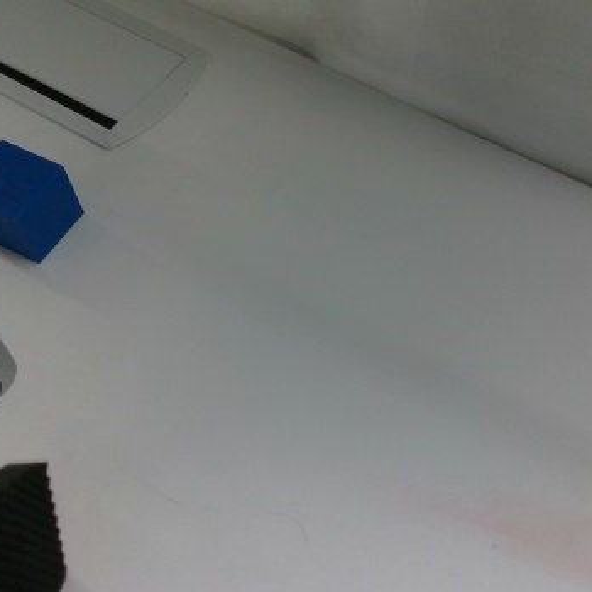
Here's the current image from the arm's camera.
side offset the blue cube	left 0.217 m
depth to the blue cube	0.486 m
